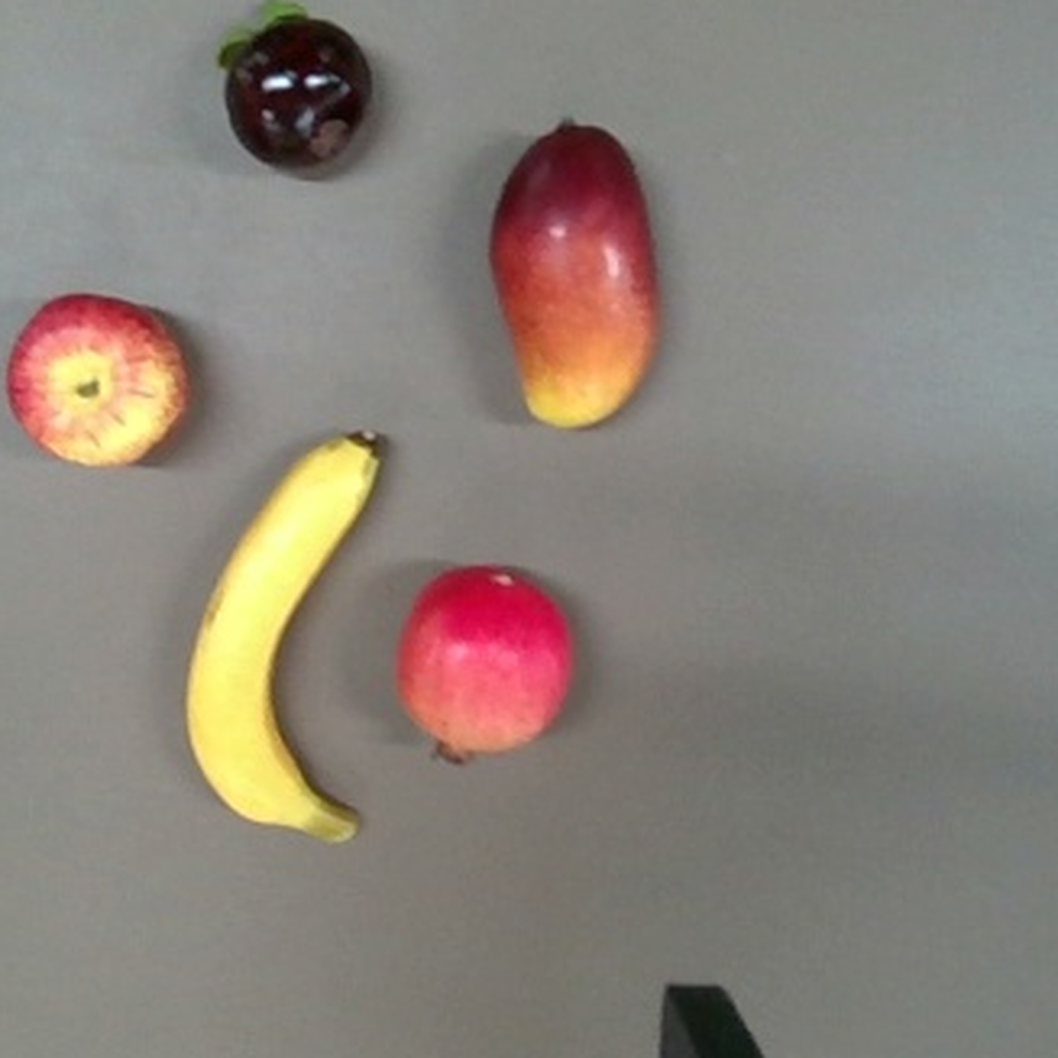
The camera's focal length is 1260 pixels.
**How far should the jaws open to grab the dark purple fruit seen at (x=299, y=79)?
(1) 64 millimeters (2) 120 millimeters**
(1) 64 millimeters

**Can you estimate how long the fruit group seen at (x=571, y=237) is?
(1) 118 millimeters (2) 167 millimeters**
(1) 118 millimeters

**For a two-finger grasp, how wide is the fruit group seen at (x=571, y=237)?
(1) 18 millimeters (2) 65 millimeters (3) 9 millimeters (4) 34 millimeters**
(2) 65 millimeters

